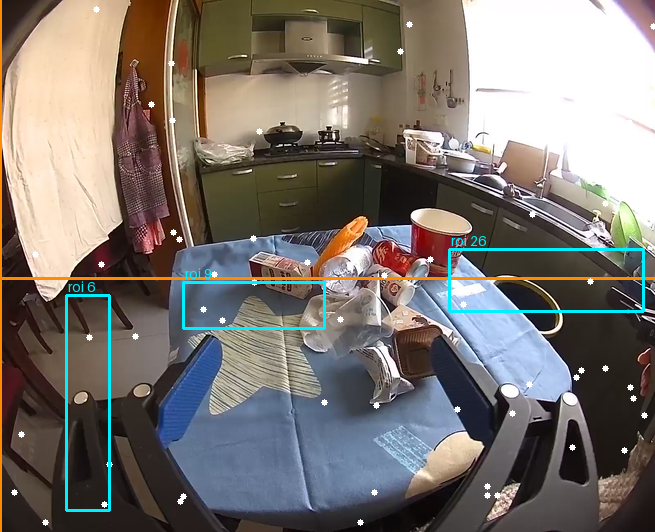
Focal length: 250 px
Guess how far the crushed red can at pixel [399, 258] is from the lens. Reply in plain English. That's 17.4 in.
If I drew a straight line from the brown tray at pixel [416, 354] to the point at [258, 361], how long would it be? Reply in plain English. Roughly 8.3 in.
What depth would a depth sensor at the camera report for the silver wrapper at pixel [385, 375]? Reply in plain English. I'd say 10.0 in.
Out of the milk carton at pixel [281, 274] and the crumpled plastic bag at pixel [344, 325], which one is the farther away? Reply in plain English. The milk carton is further away.
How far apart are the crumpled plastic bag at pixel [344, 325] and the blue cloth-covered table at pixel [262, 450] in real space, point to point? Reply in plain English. My estimate is 8.0 in.
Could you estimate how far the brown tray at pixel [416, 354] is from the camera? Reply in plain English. 11.6 in or so.
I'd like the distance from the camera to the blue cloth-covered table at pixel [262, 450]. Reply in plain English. 8.2 in or so.
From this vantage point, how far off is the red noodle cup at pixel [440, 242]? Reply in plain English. I'd estimate 17.2 in.
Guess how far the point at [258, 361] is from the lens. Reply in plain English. 12.5 in, roughly.
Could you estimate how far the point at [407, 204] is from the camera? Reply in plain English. That's 58.2 in.
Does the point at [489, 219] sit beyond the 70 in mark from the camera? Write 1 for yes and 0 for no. 0
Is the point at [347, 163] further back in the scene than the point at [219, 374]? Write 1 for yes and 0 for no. 1
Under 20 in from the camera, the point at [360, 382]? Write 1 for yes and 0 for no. 1
